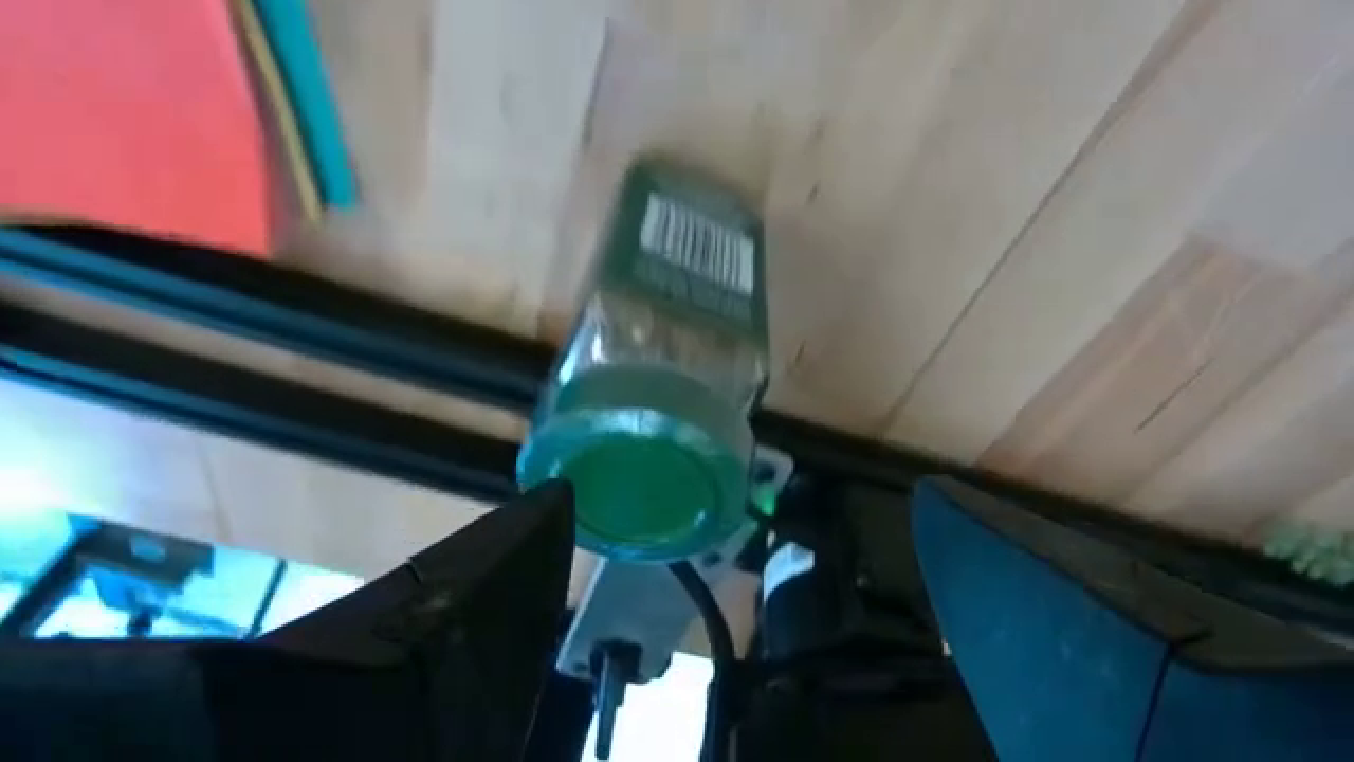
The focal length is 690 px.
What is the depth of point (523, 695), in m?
0.08
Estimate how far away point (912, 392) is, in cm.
24.9
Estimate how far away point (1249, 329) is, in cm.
22.1
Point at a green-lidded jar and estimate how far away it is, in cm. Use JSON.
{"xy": [642, 432], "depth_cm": 12.3}
